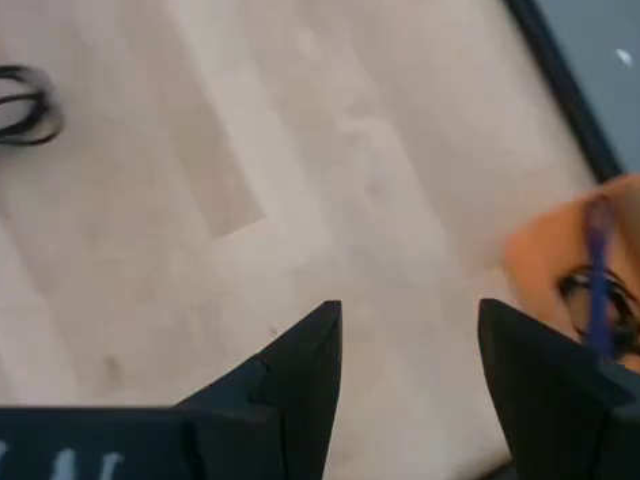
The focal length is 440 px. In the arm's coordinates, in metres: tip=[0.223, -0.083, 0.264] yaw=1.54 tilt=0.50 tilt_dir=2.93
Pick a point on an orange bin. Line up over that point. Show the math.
Orange bin: at (636, 288)
Going straight down, the gripper lands at: (347, 305)
Gap right in the picture ≈ 0.268 m
Gap up in the picture ≈ 0.015 m
Picture right, in the arm's axes = (cos(yaw), sin(yaw)) = (cos(1.54), sin(1.54)) = (0.031, 1.000)
Picture up, in the arm's axes = (-sin(yaw), cos(yaw)) = (-1.000, 0.031)
Move = gap right * picture right + gap up * picture up = 0.268 * (0.031, 1.000) + 0.015 * (-1.000, 0.031) = (-0.007, 0.268) m
Goal = tip + move = (0.223, -0.083) + (-0.007, 0.268) = (0.216, 0.185) m
Distance to move = sqrt((-0.007)^2 + 0.268^2) = 0.268 m
Lined up before moving (within 0.02 m)? 0.268 >= 0.02, so no
